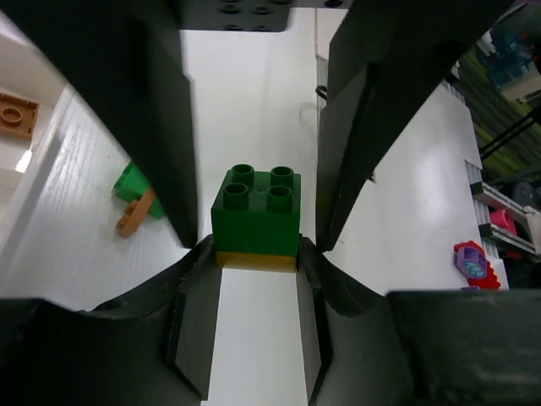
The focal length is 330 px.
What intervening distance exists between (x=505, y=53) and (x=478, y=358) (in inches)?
197.60

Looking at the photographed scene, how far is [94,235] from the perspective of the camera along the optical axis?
0.282m

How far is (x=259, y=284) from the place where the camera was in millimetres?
367

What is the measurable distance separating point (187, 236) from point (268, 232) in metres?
0.029

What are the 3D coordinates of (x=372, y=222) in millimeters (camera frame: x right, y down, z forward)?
(154, 30, 518)

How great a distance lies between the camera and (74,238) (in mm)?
272

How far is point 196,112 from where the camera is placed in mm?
384

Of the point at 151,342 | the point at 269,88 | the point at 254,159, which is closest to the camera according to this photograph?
the point at 151,342

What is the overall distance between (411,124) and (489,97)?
3.847m

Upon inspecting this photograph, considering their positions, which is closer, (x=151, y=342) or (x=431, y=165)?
(x=151, y=342)

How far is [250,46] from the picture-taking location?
476 mm

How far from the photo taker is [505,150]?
340.1 centimetres

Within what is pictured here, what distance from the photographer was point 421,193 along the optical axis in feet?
2.107

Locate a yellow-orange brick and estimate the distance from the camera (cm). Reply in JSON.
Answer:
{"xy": [256, 261], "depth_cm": 12.8}

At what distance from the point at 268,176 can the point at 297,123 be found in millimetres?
369

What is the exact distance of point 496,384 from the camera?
2.9cm

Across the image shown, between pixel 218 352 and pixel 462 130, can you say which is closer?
pixel 218 352

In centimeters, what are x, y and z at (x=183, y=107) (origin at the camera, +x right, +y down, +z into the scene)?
(-3.0, -3.1, 10.9)

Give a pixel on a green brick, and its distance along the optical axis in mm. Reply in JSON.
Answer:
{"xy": [256, 207], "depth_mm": 117}
